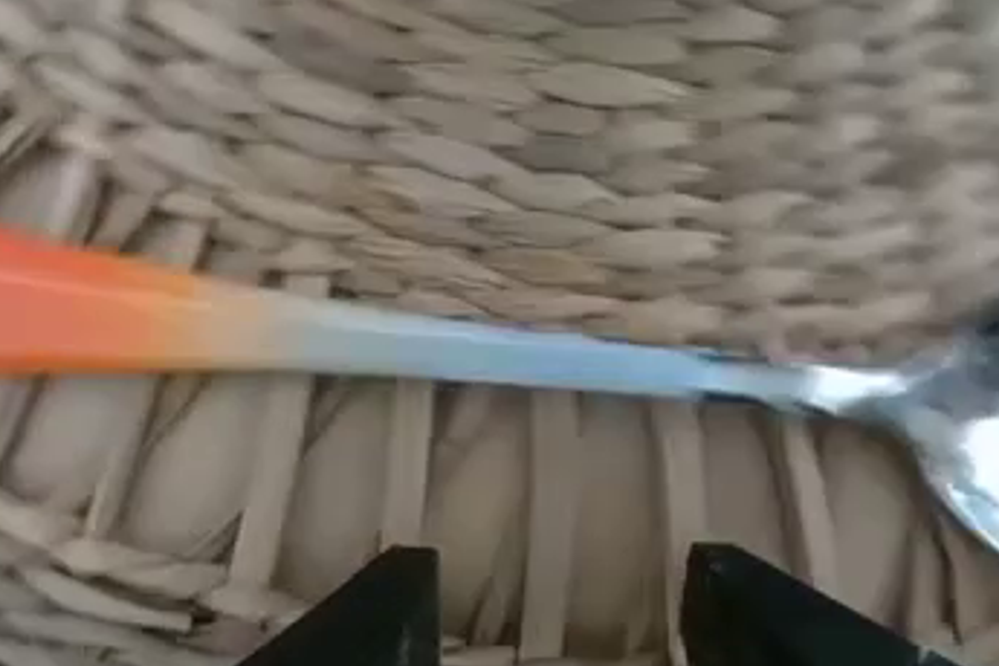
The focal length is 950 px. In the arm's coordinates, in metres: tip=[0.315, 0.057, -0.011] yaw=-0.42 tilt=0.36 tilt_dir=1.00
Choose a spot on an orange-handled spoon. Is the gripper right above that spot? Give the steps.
Orange-handled spoon: at (519, 343)
Where the gripper would land: (571, 572)
Offset right in the image ≈ -0.006 m
Offset up in the image ≈ 0.027 m
Image right, in the arm's axes = (cos(yaw), sin(yaw)) = (cos(-0.42), sin(-0.42)) = (0.913, -0.408)
Image up, in the arm's axes = (-sin(yaw), cos(yaw)) = (0.408, 0.913)
Move = offset right × image right + offset up × image up = -0.006 × (0.913, -0.408) + 0.027 × (0.408, 0.913) = (0.006, 0.027) m
Target = tip + move = (0.315, 0.057) + (0.006, 0.027) = (0.321, 0.084) m
Distance to move = √(0.006² + 0.027²) = 0.028 m
Lined up (within 0.02 m)? 0.028 ≥ 0.02, so no
